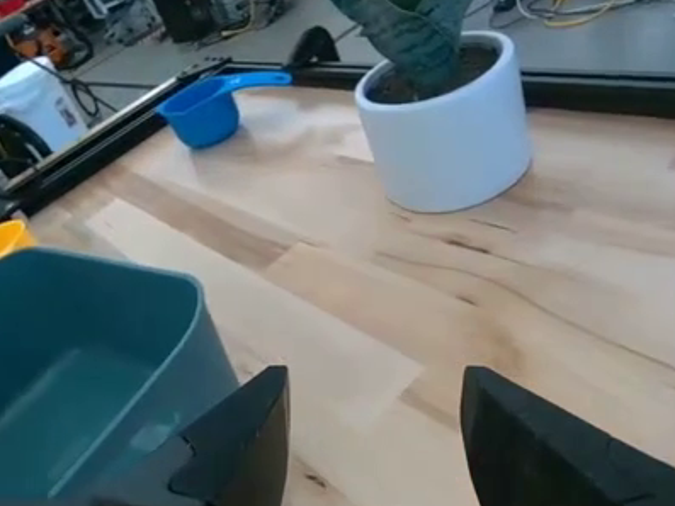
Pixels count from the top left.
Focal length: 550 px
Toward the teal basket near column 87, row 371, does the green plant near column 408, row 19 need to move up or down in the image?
down

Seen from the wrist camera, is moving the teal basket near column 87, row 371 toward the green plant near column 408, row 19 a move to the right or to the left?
right

